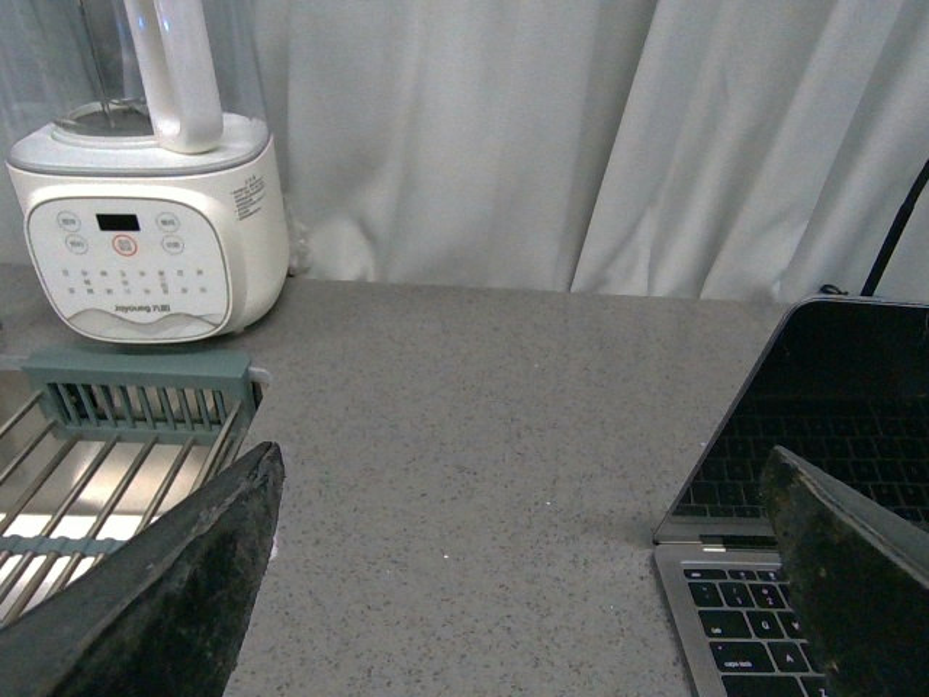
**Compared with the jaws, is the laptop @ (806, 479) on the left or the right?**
right

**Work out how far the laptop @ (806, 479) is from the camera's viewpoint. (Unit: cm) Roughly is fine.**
9

